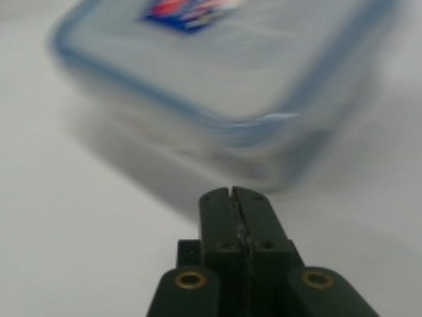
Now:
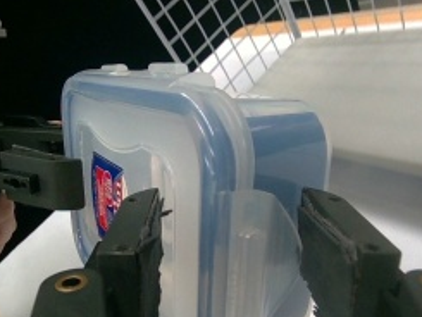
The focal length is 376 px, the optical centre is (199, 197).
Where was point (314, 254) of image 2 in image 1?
on the gripper
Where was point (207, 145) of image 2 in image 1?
moved
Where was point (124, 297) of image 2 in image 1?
on the gripper
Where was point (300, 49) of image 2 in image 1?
out of view
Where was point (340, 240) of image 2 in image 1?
on the gripper
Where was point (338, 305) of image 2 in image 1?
on the gripper
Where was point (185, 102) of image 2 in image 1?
moved
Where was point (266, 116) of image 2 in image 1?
out of view
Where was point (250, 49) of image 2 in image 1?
out of view
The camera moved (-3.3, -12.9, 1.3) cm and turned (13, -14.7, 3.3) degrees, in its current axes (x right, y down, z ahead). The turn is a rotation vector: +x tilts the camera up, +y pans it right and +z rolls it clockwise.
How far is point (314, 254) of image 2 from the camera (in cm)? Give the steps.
Same point in image 1: it moves with the camera, so can't triangulate
Depth ≈ 9.0 cm
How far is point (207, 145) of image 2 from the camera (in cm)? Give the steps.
Same point in image 1: it moved, so can't triangulate
Depth ≈ 8.1 cm
